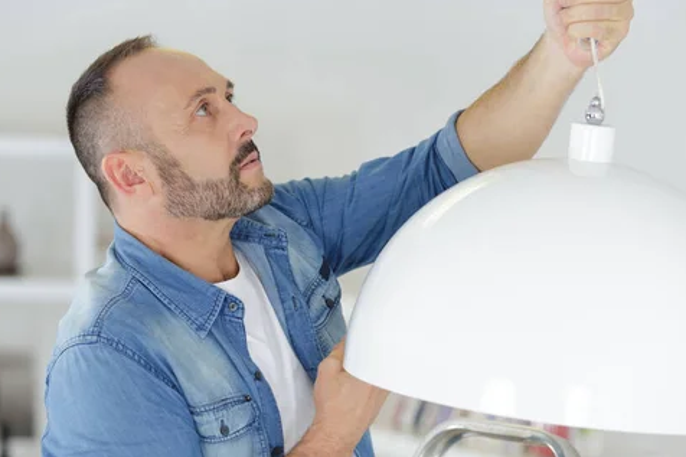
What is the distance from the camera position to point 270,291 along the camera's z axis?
5.13ft

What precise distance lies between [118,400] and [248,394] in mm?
168

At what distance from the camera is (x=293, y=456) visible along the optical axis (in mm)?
1379

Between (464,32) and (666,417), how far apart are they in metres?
2.86

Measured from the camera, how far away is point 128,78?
5.03ft

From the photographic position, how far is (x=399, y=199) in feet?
5.43

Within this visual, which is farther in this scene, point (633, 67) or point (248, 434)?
point (633, 67)

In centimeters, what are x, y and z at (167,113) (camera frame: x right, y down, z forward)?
(-22, -14, 152)

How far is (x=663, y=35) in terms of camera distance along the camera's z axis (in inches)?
141

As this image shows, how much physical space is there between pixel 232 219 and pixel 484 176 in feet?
2.08

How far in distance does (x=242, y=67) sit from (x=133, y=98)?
2.06 meters

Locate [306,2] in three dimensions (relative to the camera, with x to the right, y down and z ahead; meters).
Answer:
(-0.11, -0.65, 3.55)

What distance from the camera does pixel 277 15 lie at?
356 centimetres

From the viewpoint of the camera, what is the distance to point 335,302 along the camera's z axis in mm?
1633

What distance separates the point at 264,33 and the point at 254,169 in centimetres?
212

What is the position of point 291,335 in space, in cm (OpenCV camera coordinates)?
(-6, 13, 154)

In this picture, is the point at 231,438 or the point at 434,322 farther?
the point at 231,438

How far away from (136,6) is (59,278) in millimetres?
816

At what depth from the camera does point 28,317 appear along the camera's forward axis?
3639 millimetres

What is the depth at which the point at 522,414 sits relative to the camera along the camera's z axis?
797mm

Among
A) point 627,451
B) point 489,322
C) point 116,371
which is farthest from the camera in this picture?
point 627,451

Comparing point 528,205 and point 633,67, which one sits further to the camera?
point 633,67

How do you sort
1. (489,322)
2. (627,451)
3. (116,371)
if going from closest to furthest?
(489,322)
(116,371)
(627,451)
